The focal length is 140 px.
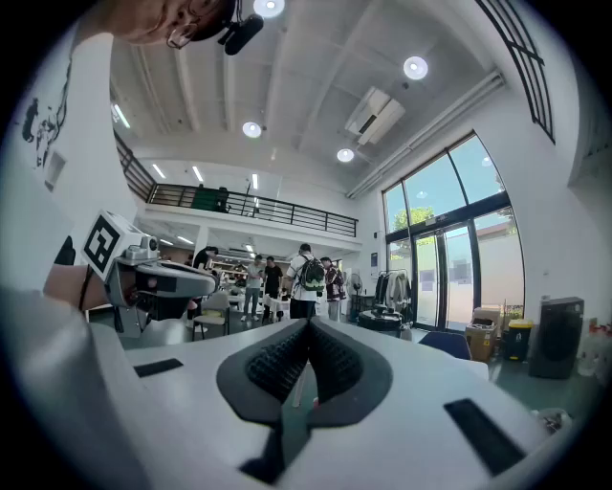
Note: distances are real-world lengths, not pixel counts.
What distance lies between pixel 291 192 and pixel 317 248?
104.29 inches

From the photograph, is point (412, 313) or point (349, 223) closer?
point (412, 313)

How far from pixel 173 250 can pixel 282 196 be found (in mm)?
7236

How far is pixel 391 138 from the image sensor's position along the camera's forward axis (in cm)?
395.9

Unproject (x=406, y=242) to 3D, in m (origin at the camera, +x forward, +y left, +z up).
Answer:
(4.065, -3.100, 0.163)

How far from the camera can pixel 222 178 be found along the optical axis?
232.71 inches

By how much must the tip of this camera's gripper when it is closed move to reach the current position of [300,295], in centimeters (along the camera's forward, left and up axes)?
(213.9, 12.0, -70.6)

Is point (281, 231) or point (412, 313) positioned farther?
point (281, 231)

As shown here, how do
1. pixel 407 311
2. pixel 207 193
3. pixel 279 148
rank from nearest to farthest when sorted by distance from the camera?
pixel 407 311 < pixel 207 193 < pixel 279 148

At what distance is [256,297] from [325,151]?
5904 mm

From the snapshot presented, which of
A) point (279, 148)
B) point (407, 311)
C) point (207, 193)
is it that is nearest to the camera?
point (407, 311)

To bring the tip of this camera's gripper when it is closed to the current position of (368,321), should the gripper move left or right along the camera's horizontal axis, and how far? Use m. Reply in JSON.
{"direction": "right", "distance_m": 0.342}

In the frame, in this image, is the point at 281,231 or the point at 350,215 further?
the point at 350,215

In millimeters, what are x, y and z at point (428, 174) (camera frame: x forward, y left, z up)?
(3401, -3684, 2244)

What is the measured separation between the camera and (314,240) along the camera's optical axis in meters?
5.40

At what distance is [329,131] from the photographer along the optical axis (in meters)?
4.37

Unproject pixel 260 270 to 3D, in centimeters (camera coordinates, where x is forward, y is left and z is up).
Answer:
(373.0, 128.4, -60.4)

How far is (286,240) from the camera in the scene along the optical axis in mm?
5355

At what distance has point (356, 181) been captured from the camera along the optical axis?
647.9 cm

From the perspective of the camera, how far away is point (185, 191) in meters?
4.18

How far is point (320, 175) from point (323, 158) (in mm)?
758

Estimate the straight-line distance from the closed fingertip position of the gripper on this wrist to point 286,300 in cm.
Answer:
287.4

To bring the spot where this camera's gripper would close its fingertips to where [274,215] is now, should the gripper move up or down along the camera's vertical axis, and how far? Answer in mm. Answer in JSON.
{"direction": "up", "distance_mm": 1221}

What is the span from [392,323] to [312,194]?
5911 millimetres

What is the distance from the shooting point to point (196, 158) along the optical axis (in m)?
4.49

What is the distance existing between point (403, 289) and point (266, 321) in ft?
12.36

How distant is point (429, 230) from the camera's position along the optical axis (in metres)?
3.28
